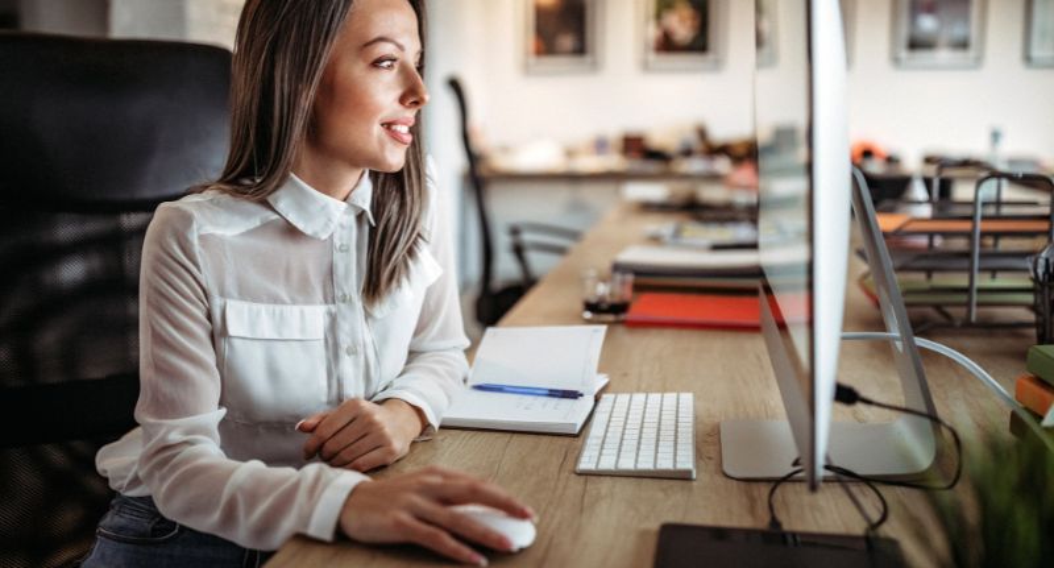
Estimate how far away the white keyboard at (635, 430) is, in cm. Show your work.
Opposite edges: (576, 462), (695, 462)
True size parallel to the image plane ≈ 12.6 cm
Size in pixels = 695 − 576 = 119 px
Focal length ≈ 950 px
Distance = focal length × true size ÷ size in pixels = 950 × 12.6 ÷ 119 = 100.6 cm
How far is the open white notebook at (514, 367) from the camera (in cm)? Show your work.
Opposite edges: (441, 424), (606, 327)
True size parallel to the image plane ≈ 24.1 cm
Size in pixels = √((606 − 441)² + (424 − 327)²) = 191 px
Distance = focal length × true size ÷ size in pixels = 950 × 24.1 ÷ 191 = 119.9 cm
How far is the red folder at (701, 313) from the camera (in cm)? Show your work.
Opposite edges: (628, 308), (759, 314)
True size parallel to the image plane ≈ 23.3 cm
Size in pixels = √((759 − 628)² + (314 − 308)²) = 131 px
Distance = focal length × true size ÷ size in pixels = 950 × 23.3 ÷ 131 = 169.0 cm
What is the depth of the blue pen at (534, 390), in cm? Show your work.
Opposite edges: (470, 387), (583, 395)
True size parallel to the image plane ≈ 13.9 cm
Size in pixels = √((583 − 470)² + (395 − 387)²) = 113 px
Distance = focal length × true size ÷ size in pixels = 950 × 13.9 ÷ 113 = 116.9 cm
